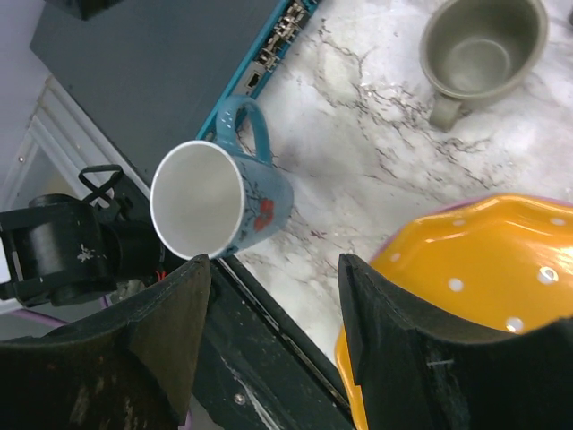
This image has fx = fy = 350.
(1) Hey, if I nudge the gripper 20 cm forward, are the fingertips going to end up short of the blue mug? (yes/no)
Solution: no
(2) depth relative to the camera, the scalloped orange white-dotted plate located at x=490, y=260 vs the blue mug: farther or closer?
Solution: closer
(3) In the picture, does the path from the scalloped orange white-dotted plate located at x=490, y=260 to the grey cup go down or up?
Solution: up
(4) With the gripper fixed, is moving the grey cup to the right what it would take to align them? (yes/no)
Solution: no
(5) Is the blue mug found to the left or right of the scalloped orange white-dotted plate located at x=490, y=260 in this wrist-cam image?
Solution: left
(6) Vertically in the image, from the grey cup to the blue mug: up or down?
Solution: down
